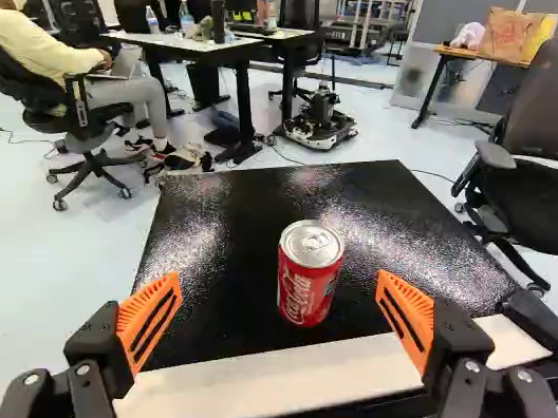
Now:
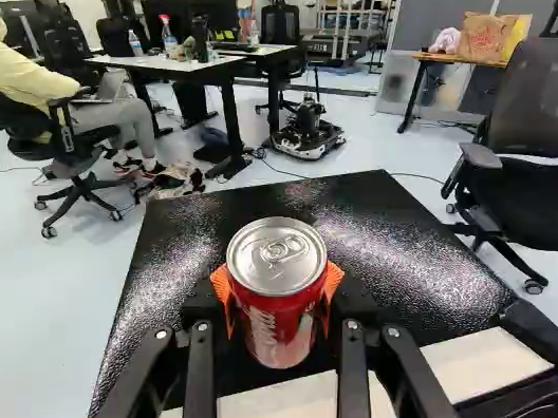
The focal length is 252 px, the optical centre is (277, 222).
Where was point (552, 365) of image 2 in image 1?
[550, 353]
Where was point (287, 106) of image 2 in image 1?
[301, 93]
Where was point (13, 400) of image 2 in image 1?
[21, 363]
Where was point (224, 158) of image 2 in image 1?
[234, 143]
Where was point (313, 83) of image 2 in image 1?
[329, 72]
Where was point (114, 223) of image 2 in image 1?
[124, 200]
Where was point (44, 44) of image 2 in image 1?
[61, 17]
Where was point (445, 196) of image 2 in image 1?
[455, 195]
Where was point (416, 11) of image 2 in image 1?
[441, 2]
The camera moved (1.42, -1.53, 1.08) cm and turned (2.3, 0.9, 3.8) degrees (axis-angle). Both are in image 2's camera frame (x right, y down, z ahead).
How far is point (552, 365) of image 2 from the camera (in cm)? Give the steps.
Same point in image 1: (550, 353)
Lens distortion: too large to triangulate
Depth ≈ 23.1 cm
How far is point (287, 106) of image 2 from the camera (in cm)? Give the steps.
Same point in image 1: (301, 93)
Lens distortion: small
With the camera's turn undone = (301, 93) rotated by (-2.3, -0.9, -3.8) degrees = (288, 105)
Parallax in x = 288 − 287 = 1 px, too small to triangulate
Depth ≈ 294.4 cm
